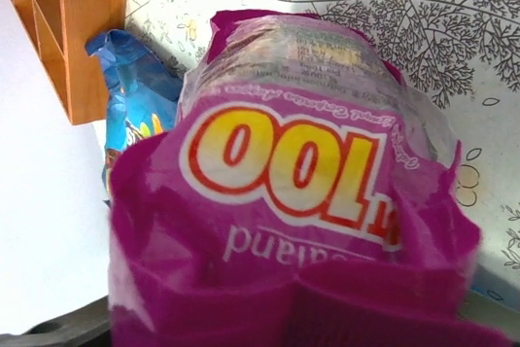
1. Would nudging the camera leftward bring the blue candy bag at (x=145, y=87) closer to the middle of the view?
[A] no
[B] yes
B
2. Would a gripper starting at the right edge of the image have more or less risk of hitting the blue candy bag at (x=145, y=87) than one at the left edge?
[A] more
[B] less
B
